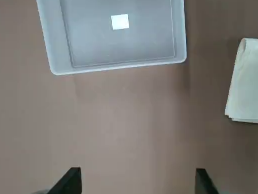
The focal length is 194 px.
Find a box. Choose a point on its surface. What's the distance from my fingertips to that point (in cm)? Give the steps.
Where the fingertips would meet: at (140, 171), depth: about 15.6 cm
Box: at (115, 66), depth: about 48.3 cm
Forward = object depth - fingertip depth = 48.3 - 15.6 = 32.7 cm
Right of the fingertips: about -7.9 cm
Down from the fingertips: about -15.5 cm
Straight-line distance = sqrt(forward^2 + right^2 + down^2) = sqrt(32.7^2 + (-7.9)^2 + (-15.5)^2) = 37.0 cm
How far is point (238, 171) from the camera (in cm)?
61.6
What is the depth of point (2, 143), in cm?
60.4
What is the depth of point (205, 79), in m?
0.558
